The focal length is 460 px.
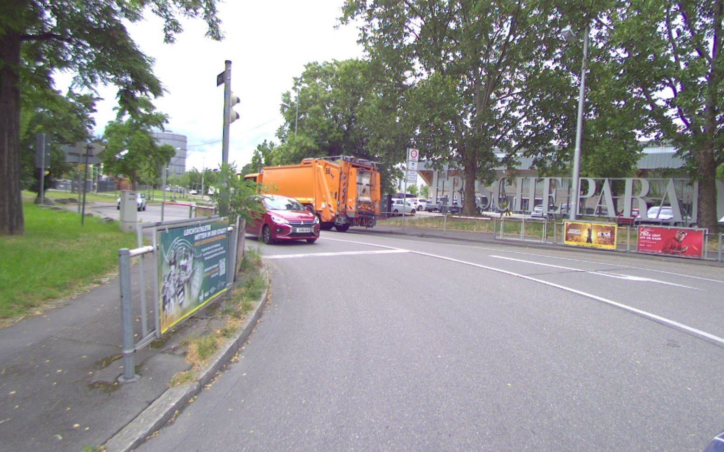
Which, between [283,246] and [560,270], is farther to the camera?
[283,246]

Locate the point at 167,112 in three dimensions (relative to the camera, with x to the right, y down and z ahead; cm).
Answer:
(-2553, -1429, 5982)

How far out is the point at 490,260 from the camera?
11119 millimetres

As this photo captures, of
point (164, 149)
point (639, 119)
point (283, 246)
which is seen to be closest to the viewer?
point (283, 246)

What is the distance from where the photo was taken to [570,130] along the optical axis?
2735cm

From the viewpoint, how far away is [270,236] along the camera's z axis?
13.6 meters

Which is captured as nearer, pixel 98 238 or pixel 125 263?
pixel 125 263

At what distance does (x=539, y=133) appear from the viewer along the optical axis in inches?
1131

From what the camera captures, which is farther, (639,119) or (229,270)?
(639,119)

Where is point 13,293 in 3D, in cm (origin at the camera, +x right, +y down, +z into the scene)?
(-390, 73, 517)

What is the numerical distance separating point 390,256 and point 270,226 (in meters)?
4.11

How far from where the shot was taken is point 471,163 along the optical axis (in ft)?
94.9

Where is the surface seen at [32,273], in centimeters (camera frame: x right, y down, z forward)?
(-437, 60, 611)

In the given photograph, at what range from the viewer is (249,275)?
6884mm

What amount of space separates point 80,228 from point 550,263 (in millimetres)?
11715

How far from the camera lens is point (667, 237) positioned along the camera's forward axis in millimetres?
15546

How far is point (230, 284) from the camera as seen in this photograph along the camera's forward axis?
6606mm

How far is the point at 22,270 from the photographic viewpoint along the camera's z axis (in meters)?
6.07

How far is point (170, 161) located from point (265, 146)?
765 inches

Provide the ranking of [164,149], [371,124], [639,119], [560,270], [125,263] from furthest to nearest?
1. [164,149]
2. [371,124]
3. [639,119]
4. [560,270]
5. [125,263]

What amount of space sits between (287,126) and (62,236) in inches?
1241

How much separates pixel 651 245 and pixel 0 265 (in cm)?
1768

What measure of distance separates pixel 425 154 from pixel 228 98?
2392cm
